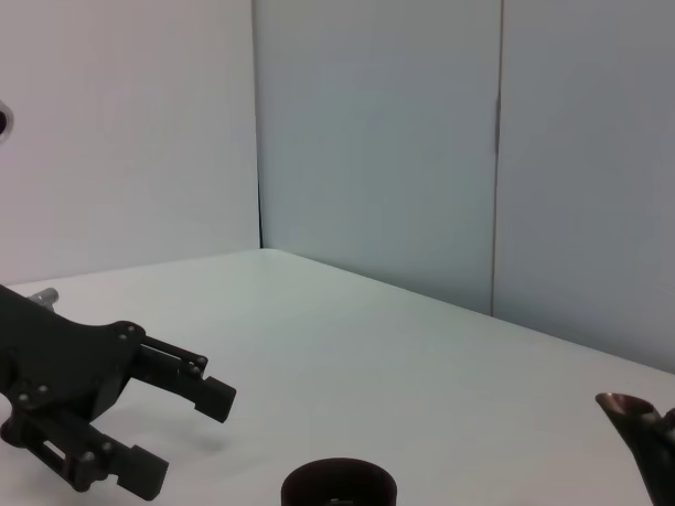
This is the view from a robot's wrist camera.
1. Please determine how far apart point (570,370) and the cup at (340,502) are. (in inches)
Approximately 9.7 inches.
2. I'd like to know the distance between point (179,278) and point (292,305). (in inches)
Approximately 7.0 inches.
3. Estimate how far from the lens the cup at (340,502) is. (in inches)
Approximately 12.9 inches.
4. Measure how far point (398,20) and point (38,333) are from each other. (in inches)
Approximately 19.3 inches.
